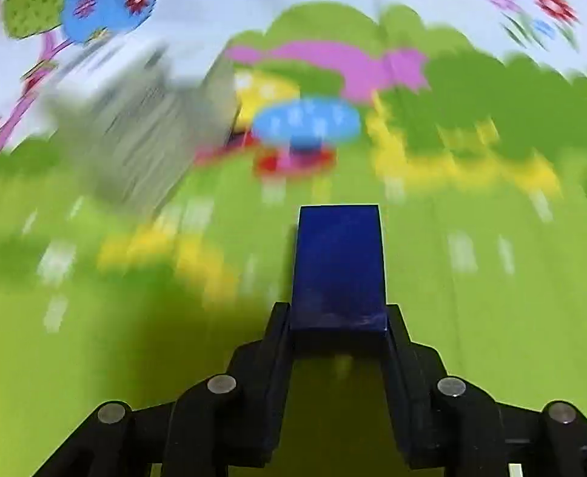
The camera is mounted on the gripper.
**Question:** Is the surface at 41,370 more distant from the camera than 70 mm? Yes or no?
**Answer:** Yes

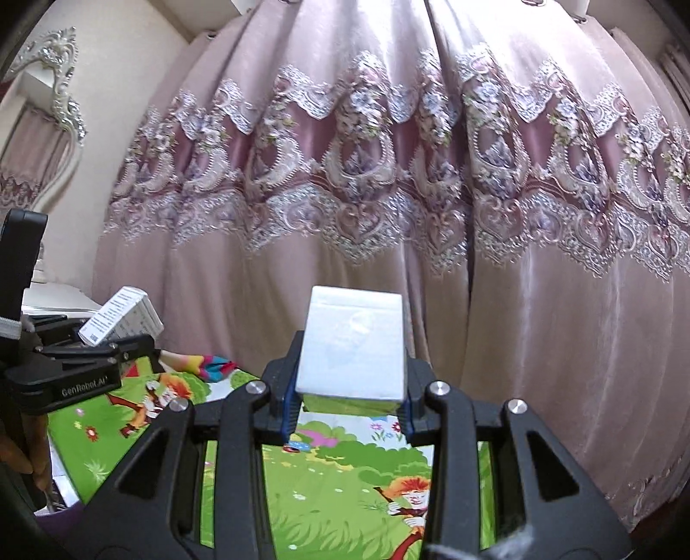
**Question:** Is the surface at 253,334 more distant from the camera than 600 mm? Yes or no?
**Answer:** Yes

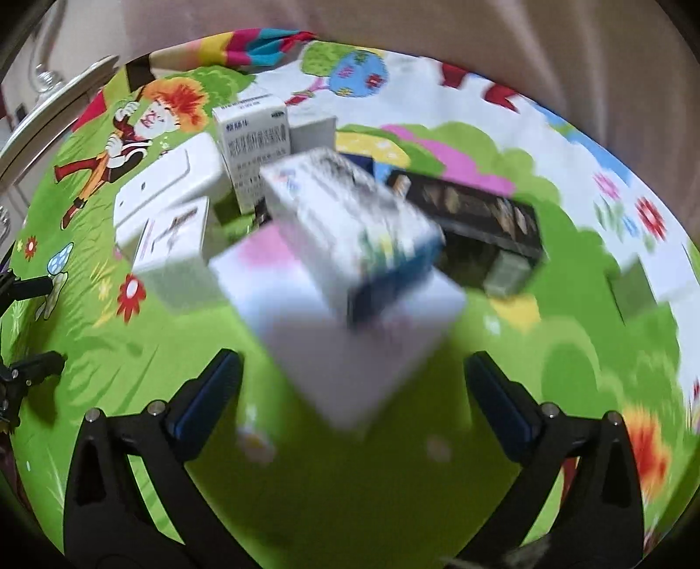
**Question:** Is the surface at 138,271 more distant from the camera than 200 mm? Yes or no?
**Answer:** No

